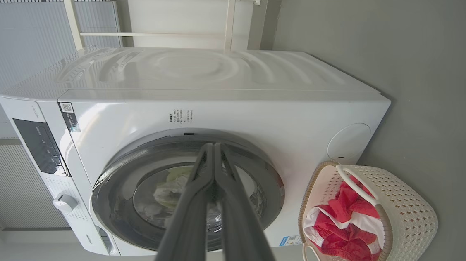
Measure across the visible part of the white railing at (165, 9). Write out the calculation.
True span ≈ 74.8 cm
Edge pixels: (65, 9), (234, 9)
Apparent span = 234 - 65 = 169 px
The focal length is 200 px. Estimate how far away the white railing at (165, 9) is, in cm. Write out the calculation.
Depth = focal length * true span / apparent span = 200 * 74.8 / 169 = 88.5 cm
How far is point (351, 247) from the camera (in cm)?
42.2
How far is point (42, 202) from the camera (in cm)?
151.6
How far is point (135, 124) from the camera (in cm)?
38.2
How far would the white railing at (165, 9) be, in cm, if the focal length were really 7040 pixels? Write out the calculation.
Depth = focal length * true span / apparent span = 7040 * 74.8 / 169 = 3115.9 cm
